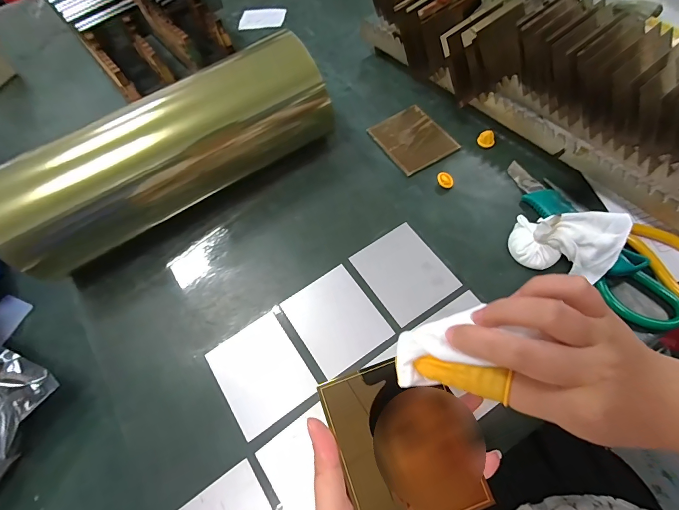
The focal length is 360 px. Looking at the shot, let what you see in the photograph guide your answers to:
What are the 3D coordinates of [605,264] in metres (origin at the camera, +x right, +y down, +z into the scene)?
(0.254, 0.010, 0.319)

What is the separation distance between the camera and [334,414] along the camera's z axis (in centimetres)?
22.1

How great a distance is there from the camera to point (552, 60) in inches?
14.50

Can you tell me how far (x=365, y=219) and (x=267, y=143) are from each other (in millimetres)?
177

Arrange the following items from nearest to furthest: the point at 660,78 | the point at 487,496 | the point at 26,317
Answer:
the point at 487,496 < the point at 660,78 < the point at 26,317

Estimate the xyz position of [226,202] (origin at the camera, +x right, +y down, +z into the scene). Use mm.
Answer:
(-146, -68, 493)

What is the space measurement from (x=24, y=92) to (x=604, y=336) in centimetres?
87.8

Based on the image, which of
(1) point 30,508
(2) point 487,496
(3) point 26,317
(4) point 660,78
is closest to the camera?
(2) point 487,496

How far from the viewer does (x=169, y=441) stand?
0.33 meters

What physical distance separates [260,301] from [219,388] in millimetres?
94

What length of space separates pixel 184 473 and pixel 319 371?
14.5cm

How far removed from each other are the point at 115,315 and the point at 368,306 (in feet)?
0.91

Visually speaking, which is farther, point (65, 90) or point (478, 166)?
point (65, 90)

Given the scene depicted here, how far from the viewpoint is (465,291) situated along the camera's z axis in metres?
0.36

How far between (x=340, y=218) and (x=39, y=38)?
2.351ft

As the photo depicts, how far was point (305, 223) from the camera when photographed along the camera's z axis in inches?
17.16

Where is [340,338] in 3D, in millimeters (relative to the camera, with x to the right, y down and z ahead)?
(2, 85, 357)

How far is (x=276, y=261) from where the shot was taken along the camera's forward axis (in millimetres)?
406

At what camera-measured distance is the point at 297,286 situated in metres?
0.39

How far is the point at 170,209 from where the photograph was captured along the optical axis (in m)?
0.49

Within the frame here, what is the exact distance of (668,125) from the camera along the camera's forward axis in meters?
0.31

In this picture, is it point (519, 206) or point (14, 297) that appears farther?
point (14, 297)

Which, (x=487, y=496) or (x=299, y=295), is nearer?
(x=487, y=496)
